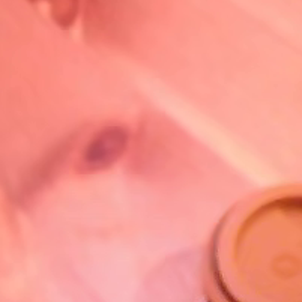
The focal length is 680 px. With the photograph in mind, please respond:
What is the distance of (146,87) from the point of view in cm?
19.5

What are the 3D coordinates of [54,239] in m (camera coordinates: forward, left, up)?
(0.166, 0.022, -0.021)

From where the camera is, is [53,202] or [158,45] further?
[158,45]

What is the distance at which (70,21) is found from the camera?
8.66 inches

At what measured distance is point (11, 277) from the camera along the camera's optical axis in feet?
0.528

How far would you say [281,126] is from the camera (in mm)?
176

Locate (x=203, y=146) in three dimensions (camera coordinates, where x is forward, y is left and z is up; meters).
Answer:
(0.176, -0.014, 0.001)

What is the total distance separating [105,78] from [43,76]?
0.019 metres

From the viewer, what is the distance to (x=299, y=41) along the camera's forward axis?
19.7 cm

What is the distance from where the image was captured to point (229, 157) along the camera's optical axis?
0.566 feet

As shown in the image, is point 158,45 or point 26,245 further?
point 158,45

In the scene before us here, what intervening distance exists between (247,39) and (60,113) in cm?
5.8

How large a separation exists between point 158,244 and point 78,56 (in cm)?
7.4

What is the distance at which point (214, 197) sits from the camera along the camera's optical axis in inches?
6.49

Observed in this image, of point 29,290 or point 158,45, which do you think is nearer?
point 29,290

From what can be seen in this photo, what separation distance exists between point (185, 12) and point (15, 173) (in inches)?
2.92

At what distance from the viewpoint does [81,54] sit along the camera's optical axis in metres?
0.209

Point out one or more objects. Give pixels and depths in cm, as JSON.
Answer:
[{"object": "coffee capsule", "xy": [295, 263], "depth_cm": 9.9}]
